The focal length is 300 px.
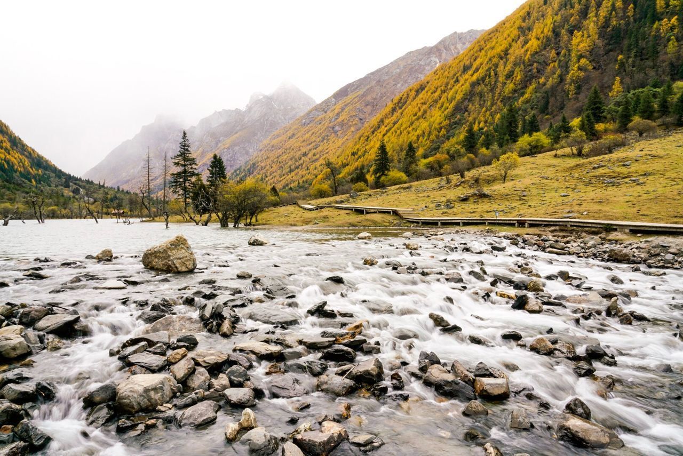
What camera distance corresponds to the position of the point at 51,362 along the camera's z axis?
5969 mm

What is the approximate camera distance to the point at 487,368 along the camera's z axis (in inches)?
240

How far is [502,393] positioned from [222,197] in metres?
54.1

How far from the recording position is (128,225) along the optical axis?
69688mm

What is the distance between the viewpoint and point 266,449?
157 inches

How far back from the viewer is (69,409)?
486 centimetres

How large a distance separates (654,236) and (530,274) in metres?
13.3

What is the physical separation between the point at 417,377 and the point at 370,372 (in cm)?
100

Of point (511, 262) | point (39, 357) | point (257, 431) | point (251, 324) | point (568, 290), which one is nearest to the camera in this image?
point (257, 431)

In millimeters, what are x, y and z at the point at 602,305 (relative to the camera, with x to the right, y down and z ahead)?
(8545, 2554, 9891)

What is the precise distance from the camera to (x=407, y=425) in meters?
4.64

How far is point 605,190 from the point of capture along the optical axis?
3397 centimetres

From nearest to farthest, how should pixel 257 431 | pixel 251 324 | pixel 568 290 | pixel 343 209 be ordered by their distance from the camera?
pixel 257 431 < pixel 251 324 < pixel 568 290 < pixel 343 209

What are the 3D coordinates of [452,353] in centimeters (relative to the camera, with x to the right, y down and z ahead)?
(264, 298, 716)

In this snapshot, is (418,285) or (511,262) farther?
(511,262)

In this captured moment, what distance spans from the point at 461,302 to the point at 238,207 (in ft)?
162

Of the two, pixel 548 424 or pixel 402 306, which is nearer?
pixel 548 424

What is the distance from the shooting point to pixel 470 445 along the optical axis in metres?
4.21

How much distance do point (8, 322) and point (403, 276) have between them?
41.0 ft

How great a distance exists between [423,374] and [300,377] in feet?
8.06

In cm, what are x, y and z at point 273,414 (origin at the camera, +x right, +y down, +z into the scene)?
(-109, 299, 485)

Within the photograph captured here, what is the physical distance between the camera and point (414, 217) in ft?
148

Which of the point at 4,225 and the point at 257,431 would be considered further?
the point at 4,225
